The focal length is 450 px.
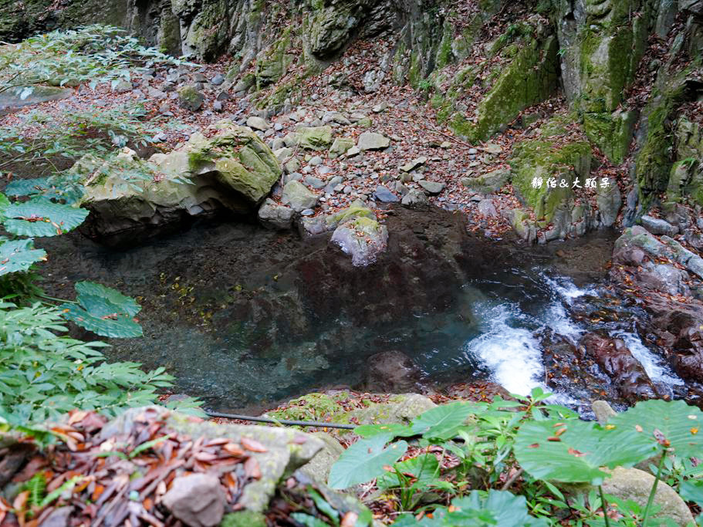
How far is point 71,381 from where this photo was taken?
1.81m

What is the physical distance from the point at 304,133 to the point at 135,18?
10.9 metres

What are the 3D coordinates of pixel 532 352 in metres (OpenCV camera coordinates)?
(2.16, 1.06, 5.44)

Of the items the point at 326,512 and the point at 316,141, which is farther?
the point at 316,141

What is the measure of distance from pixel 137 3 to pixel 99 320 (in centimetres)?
1782

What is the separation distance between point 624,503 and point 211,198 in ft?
25.8

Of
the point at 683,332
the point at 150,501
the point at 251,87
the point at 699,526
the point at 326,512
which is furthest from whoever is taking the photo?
the point at 251,87

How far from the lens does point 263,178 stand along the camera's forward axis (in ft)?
28.0

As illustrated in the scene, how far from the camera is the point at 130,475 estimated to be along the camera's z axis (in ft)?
3.65

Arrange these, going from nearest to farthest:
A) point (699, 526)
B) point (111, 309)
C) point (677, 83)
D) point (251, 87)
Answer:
1. point (699, 526)
2. point (111, 309)
3. point (677, 83)
4. point (251, 87)

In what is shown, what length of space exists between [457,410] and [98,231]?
762 cm

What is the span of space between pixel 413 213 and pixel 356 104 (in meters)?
4.28

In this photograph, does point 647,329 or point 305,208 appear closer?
point 647,329

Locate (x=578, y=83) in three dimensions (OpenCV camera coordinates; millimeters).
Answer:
(4487, -3562, 9078)

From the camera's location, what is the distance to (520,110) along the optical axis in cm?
973

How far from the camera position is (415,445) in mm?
2309

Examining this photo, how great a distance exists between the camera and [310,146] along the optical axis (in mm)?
9987

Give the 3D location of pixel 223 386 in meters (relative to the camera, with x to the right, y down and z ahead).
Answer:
(-1.45, 1.38, 5.06)

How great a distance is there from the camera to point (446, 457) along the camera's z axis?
2.22 metres

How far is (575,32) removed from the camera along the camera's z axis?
9036 mm

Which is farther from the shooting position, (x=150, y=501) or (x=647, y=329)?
(x=647, y=329)

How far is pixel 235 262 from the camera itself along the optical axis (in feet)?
24.6

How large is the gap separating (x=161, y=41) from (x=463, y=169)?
12.8 m
